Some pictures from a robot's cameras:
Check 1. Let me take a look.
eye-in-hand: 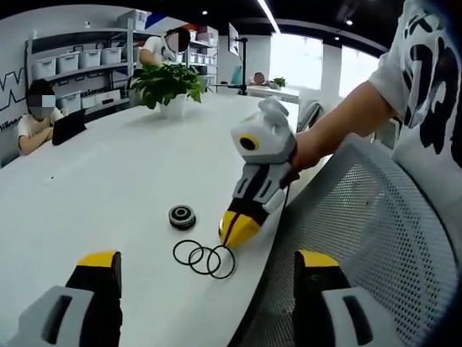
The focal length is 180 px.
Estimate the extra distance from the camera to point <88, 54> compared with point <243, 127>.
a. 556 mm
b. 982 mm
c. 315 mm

b

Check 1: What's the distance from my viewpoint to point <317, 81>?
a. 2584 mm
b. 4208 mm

b

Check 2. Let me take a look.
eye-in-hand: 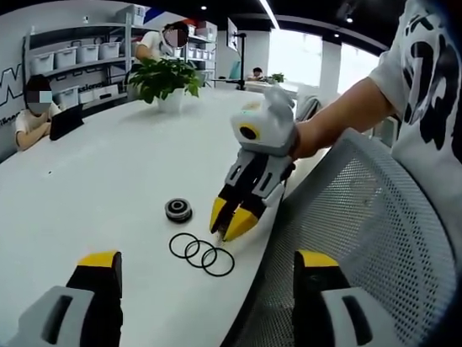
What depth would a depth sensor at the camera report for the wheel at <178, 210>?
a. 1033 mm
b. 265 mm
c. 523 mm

b

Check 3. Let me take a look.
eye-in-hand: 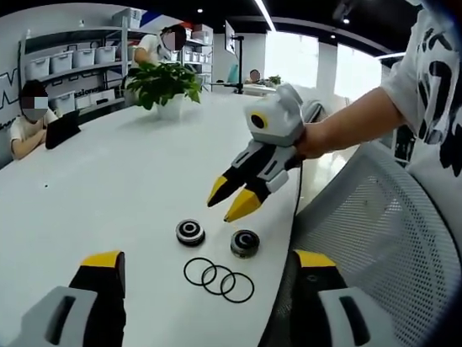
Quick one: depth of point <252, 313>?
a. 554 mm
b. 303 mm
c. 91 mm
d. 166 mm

d

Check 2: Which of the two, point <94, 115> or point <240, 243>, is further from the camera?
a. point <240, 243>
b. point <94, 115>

b

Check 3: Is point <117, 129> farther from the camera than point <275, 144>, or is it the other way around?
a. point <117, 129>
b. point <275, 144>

a

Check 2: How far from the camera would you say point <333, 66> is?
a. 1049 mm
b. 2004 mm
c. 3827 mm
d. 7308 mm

c

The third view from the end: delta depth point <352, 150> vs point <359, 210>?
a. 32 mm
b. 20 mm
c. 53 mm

c

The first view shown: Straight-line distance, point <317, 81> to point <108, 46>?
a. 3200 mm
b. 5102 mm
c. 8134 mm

b

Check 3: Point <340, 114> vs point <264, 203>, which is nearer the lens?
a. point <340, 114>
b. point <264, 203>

a

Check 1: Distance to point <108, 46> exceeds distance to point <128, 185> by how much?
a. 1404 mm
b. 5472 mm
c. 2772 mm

a

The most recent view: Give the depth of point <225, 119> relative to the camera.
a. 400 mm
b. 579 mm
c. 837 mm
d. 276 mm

c

